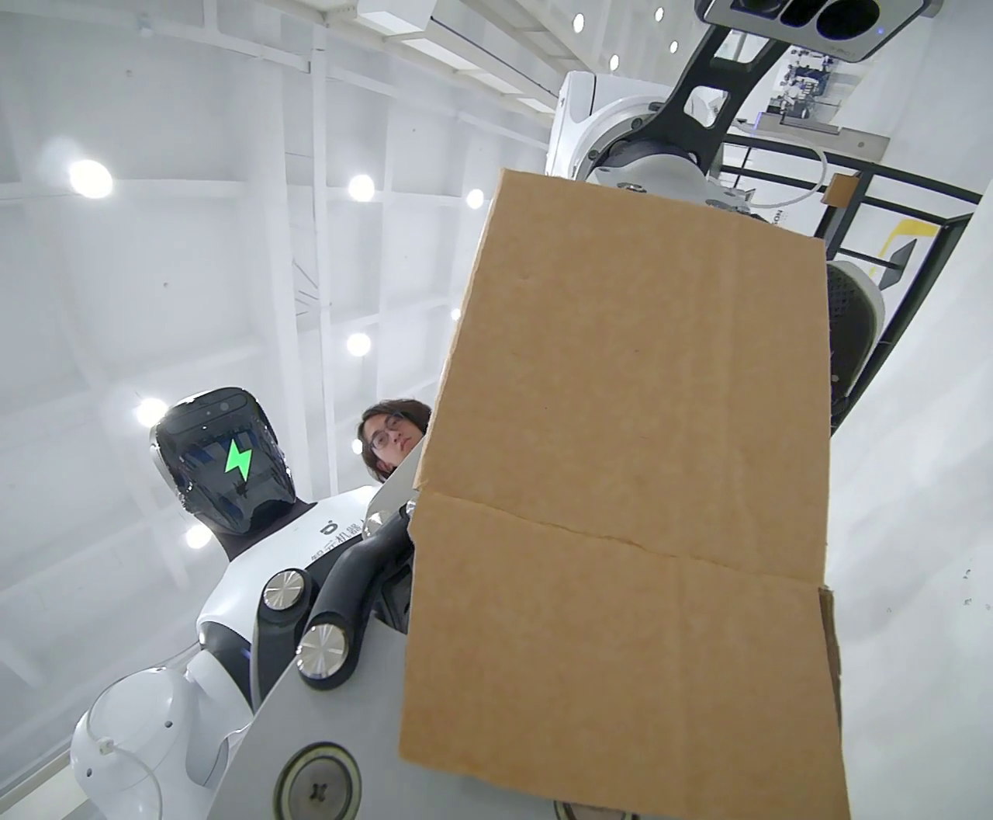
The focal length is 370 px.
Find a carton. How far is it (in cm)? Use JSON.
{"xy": [622, 610], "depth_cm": 5.3}
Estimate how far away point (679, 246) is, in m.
0.075
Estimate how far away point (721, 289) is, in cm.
7.1
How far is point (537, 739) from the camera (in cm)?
4.8
